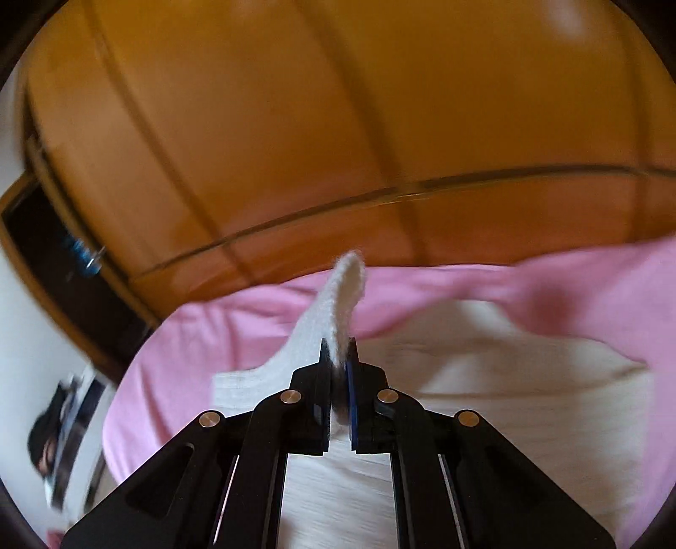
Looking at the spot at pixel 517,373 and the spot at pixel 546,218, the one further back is the spot at pixel 546,218.
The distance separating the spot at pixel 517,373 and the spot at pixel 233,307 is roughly fifty-five centimetres.
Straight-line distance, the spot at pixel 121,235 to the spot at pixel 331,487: ninety-one centimetres.
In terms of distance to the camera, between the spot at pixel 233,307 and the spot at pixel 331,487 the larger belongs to the spot at pixel 233,307.
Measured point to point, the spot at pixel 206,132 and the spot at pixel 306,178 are eighteen centimetres apart.
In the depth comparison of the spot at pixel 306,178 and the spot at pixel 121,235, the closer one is the spot at pixel 306,178.
